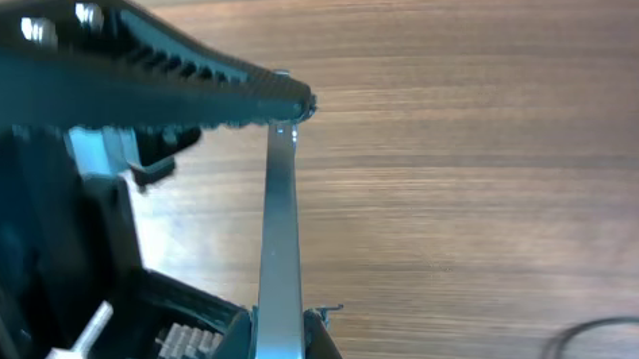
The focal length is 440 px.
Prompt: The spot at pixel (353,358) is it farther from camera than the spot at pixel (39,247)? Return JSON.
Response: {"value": true}

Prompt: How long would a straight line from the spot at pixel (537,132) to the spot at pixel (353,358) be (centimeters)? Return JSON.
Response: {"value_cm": 27.9}

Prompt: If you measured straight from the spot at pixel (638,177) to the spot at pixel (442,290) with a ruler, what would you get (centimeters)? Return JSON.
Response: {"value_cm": 21.3}

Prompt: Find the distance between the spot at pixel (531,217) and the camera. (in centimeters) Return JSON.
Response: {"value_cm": 41.4}

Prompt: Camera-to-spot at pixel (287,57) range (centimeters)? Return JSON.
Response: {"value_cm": 49.7}

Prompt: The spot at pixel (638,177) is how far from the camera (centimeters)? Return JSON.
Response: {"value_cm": 42.7}

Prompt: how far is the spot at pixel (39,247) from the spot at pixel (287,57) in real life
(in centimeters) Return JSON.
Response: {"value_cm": 41.0}

